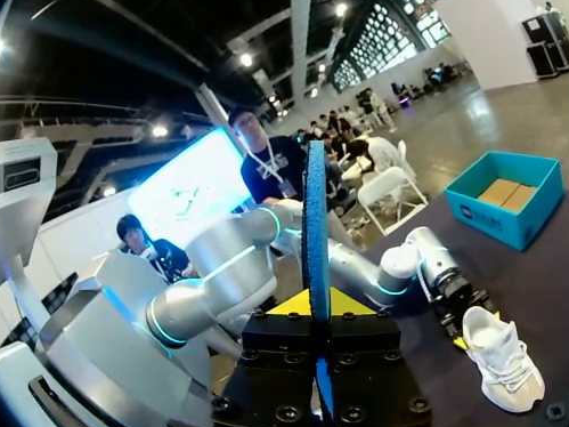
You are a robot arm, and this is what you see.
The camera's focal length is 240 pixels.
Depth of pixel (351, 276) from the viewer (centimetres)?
64.9 centimetres
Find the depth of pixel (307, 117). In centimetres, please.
669.1 centimetres
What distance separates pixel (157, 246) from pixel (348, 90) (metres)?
6.859 metres
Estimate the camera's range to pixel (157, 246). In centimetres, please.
165.1 centimetres
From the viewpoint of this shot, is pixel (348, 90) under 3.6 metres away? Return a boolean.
False
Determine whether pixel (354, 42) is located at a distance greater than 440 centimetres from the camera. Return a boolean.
True
